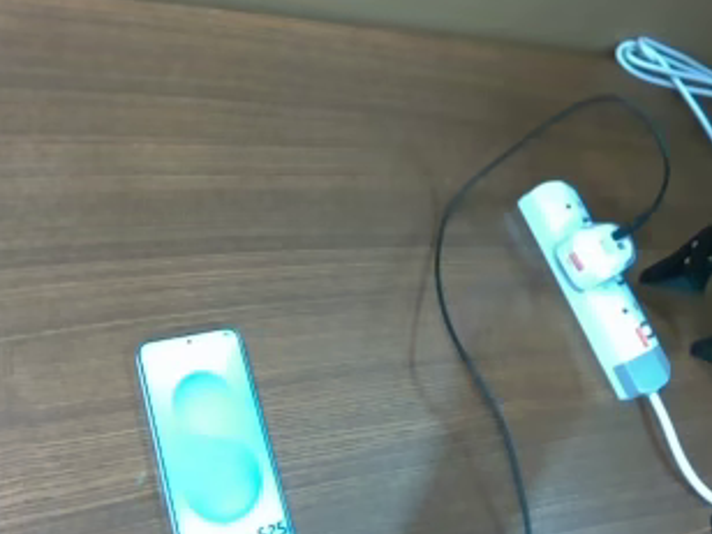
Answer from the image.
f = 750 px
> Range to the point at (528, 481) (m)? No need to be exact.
0.58 m
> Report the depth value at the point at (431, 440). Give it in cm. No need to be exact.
56 cm
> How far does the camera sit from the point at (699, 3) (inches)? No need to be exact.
33 in
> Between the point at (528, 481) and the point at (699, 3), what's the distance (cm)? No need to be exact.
59 cm
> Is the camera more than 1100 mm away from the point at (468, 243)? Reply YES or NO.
NO
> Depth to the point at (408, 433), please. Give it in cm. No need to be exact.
55 cm
